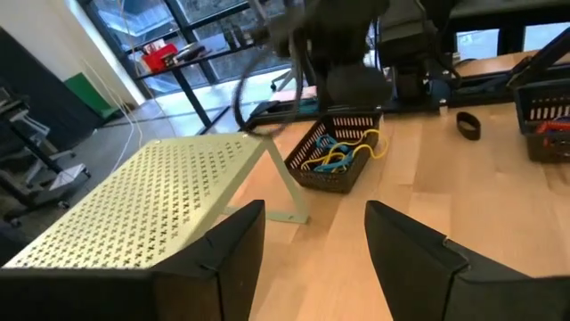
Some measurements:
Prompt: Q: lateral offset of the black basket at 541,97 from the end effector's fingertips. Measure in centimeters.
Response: Should be 33.0cm to the right.

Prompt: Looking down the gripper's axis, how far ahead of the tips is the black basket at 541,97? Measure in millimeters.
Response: Roughly 296mm ahead of the tips.

